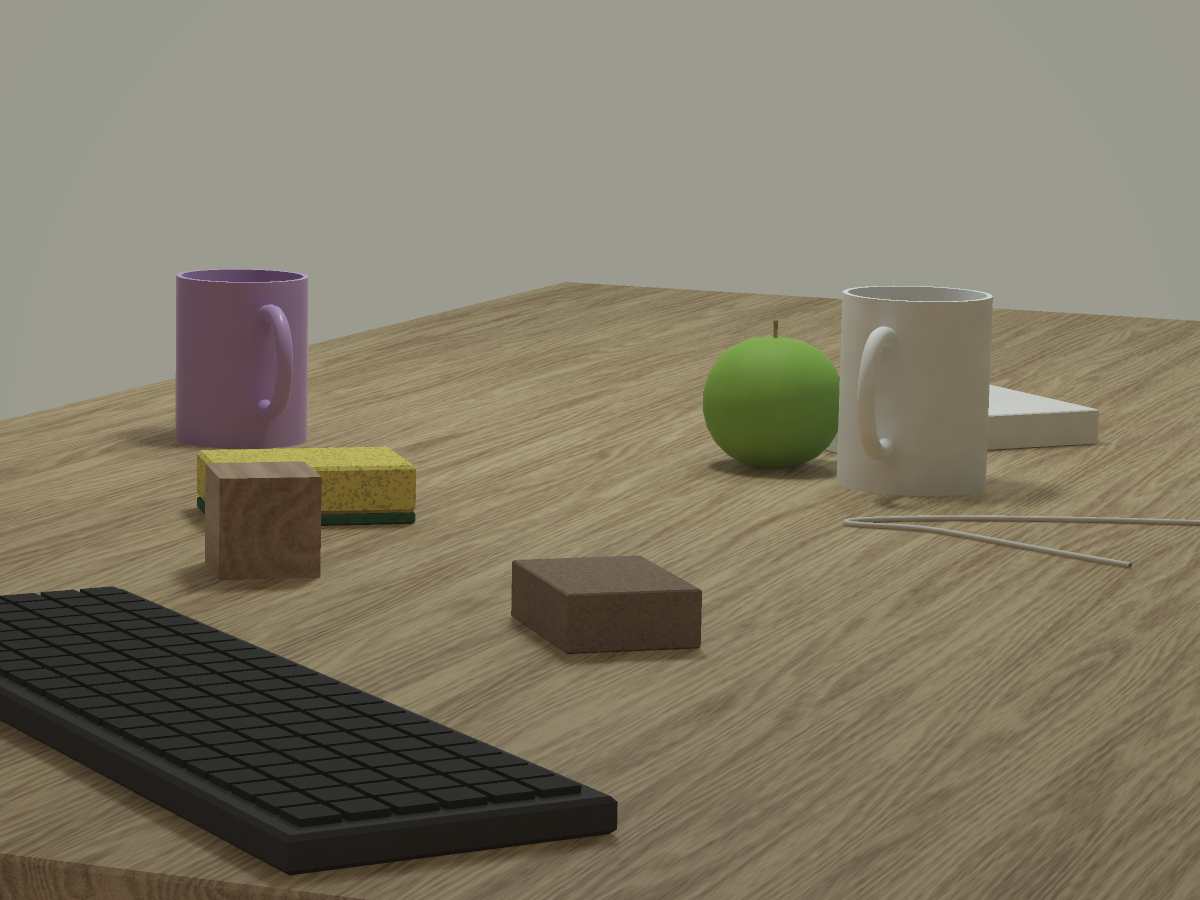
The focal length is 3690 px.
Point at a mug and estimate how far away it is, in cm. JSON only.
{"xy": [241, 358], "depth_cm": 218.0}
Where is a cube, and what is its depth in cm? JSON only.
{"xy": [262, 520], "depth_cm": 177.3}
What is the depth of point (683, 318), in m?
2.918
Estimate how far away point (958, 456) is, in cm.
207.3
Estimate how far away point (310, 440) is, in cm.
222.8
